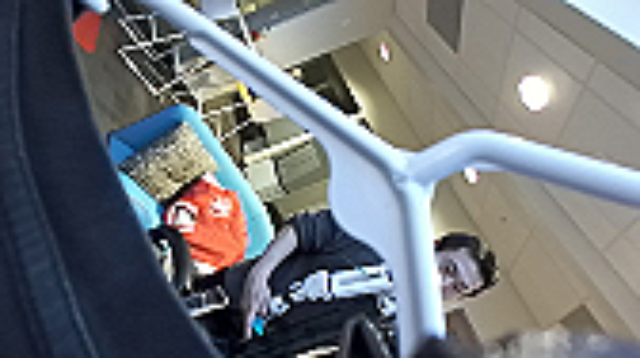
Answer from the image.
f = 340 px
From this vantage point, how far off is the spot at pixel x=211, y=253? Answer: 1546 mm
